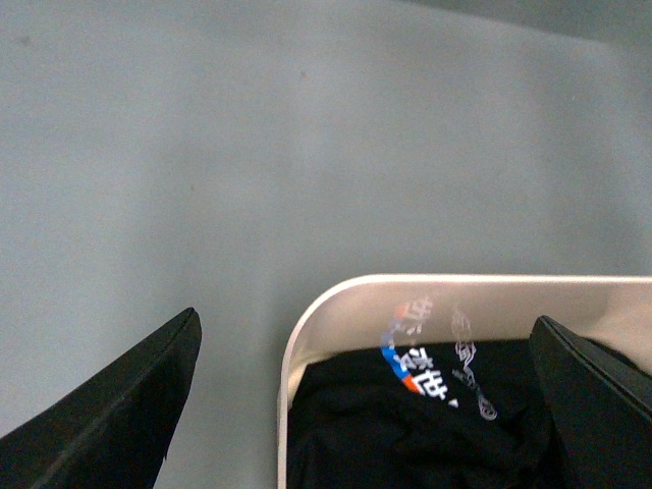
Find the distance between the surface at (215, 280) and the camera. about 0.443 m
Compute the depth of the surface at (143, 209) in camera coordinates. about 0.465 m
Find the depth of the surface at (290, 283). about 0.457 m
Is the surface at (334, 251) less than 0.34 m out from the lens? no
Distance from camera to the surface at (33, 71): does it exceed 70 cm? no
